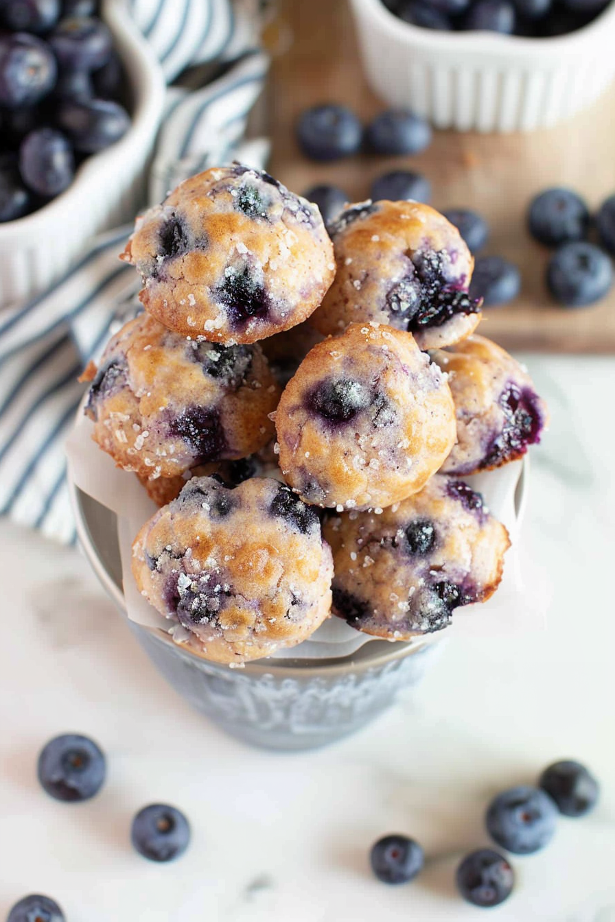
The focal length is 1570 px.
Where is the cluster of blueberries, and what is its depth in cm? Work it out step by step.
Location: (505, 828)
Opposite edges: (384, 881), (598, 785)
Size in pixels = sqrt((598 - 384)**2 + (881 - 785)**2) = 235 px
True size ~ 5.8 cm
Distance from the camera = focal length * true size / size in pixels = 1570 * 5.8 / 235 = 38.7 cm
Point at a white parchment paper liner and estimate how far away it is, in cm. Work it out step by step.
Location: (332, 632)
Opposite edges: (70, 477), (542, 595)
Size in pixels = sqrt((542 - 70)**2 + (595 - 477)**2) = 487 px
True size ~ 10.3 cm
Distance from the camera = focal length * true size / size in pixels = 1570 * 10.3 / 487 = 33.2 cm
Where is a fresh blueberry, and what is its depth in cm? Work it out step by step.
Location: (93, 123)
Opposite edges: (57, 120), (129, 126)
Size in pixels = sqrt((129 - 57)**2 + (126 - 120)**2) = 72 px
True size ~ 2.0 cm
Distance from the camera = focal length * true size / size in pixels = 1570 * 2.0 / 72 = 43.6 cm
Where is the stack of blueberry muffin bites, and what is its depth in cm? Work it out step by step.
Location: (307, 418)
Opposite edges: (255, 171), (351, 625)
Size in pixels = sqrt((351 - 255)**2 + (625 - 171)**2) = 464 px
True size ~ 9.1 cm
Distance from the camera = focal length * true size / size in pixels = 1570 * 9.1 / 464 = 30.8 cm
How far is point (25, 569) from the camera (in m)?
0.428
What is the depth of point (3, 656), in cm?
41.5
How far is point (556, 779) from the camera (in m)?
0.393
